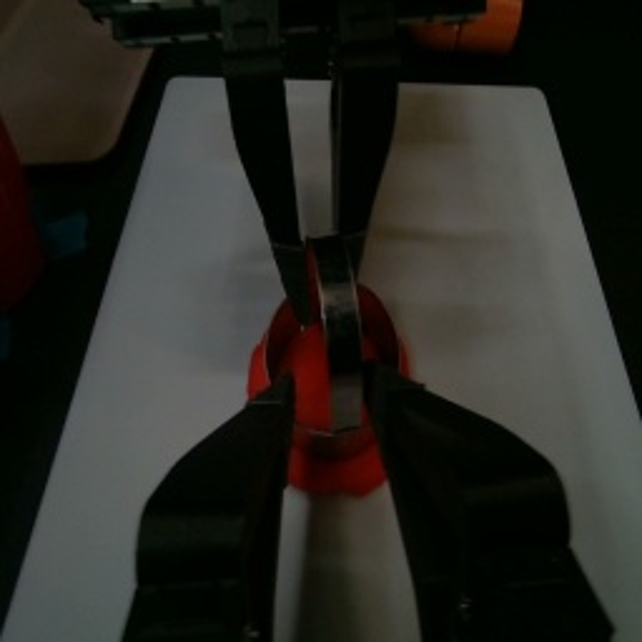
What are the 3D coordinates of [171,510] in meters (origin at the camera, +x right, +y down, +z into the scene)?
(-0.028, 0.025, 0.072)

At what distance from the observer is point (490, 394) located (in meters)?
0.18

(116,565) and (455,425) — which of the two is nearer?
(455,425)

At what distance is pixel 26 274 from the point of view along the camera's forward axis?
196mm

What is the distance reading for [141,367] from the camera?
0.618ft

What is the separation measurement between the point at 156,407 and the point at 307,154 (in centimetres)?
14.2

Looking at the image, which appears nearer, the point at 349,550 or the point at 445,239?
the point at 349,550

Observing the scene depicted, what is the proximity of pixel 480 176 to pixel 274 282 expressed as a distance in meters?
0.13

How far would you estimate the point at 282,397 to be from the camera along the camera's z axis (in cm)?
12.1

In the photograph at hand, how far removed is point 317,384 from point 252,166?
72 mm

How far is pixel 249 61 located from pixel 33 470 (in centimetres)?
15.8

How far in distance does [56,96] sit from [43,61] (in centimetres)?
3.7

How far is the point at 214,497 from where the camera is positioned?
0.07m

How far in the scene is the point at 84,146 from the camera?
24.5cm

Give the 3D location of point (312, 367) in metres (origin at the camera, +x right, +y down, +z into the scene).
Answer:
(-0.005, 0.014, 0.174)

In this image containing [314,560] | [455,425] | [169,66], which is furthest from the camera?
[169,66]

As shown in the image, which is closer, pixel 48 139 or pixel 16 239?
pixel 16 239

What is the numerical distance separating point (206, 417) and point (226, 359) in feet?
0.07

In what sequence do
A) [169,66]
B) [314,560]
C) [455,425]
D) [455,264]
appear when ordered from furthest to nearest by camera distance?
[169,66], [455,264], [314,560], [455,425]

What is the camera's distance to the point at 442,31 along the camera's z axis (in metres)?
0.27

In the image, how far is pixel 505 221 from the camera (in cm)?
22.3

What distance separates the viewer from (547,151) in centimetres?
24.4

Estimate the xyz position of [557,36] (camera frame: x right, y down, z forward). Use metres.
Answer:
(0.178, -0.165, 0.294)
